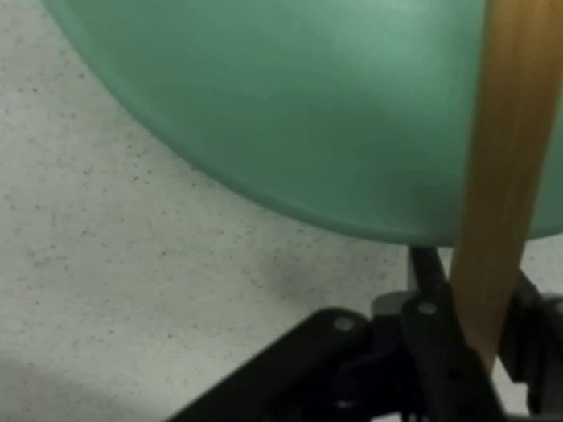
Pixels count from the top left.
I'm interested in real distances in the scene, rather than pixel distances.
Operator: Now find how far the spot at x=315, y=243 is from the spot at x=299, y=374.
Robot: It comes to 150 mm.
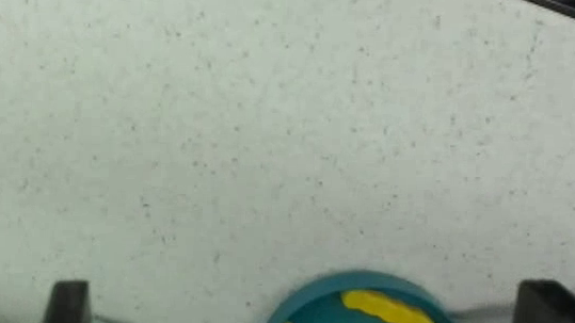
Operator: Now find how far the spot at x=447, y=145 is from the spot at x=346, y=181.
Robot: It comes to 54 mm.
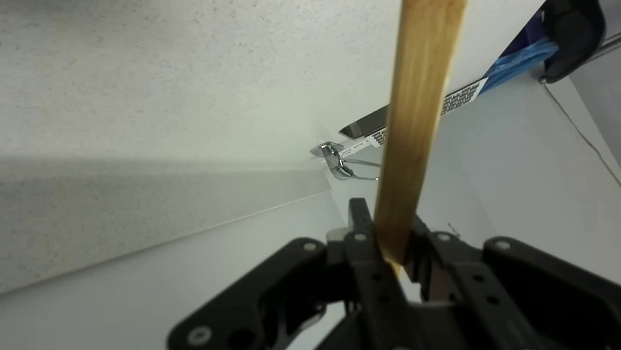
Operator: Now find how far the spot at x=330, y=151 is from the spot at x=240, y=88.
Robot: It comes to 656 mm.
